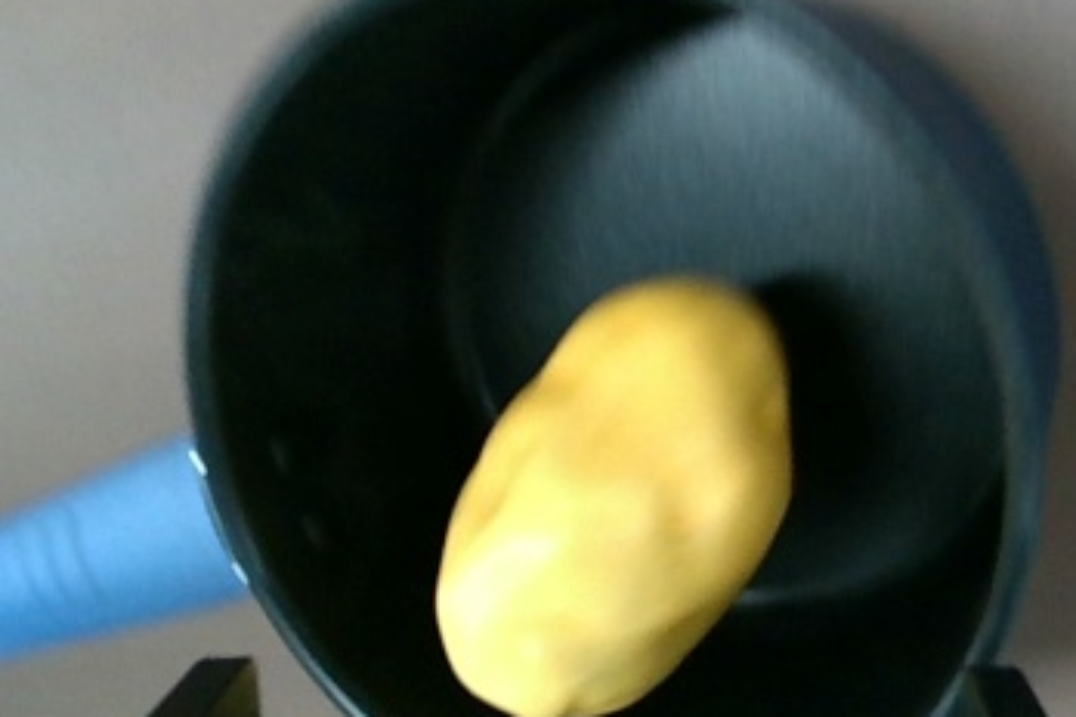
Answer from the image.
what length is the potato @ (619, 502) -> 8.9 cm.
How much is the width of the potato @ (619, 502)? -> 5.6 cm.
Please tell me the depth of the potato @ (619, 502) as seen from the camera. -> 21.2 cm.
